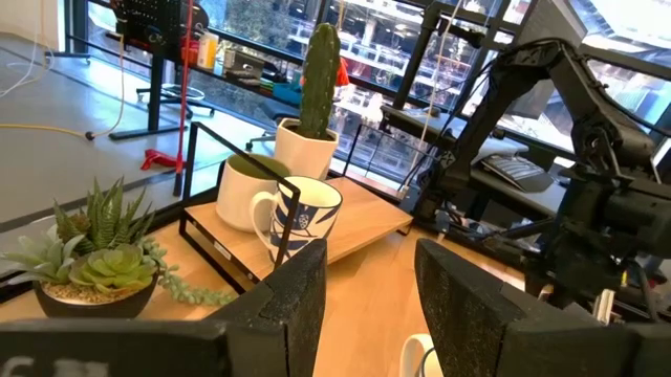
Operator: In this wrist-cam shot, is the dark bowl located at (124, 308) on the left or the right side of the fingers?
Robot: left
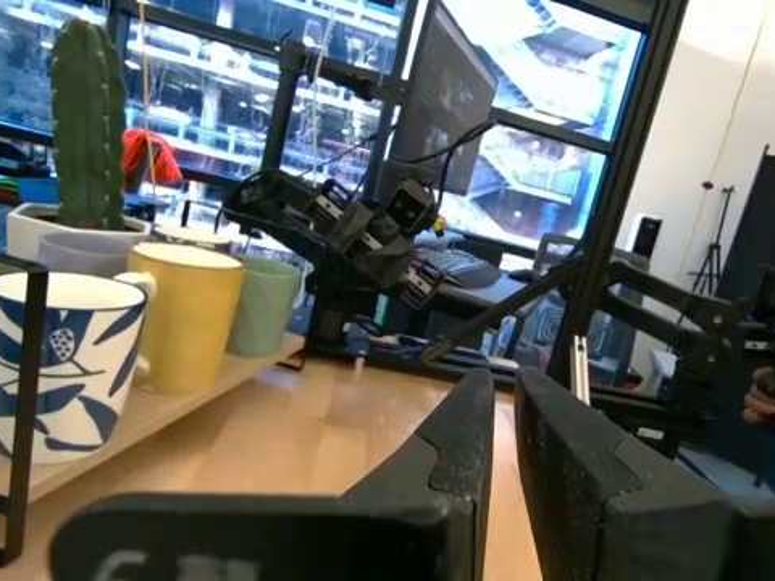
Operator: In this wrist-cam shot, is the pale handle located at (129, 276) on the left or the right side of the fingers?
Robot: left
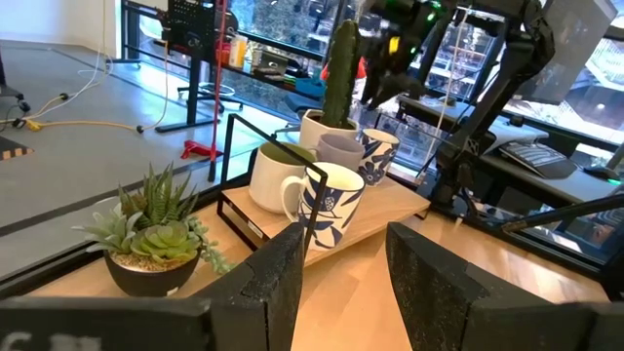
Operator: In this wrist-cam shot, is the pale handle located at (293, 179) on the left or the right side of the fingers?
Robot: left
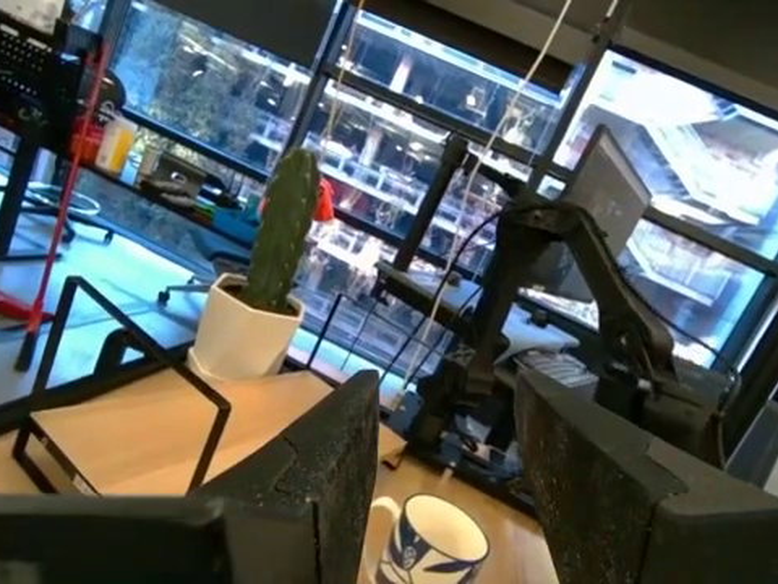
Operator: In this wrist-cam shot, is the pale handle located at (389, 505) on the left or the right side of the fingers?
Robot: left
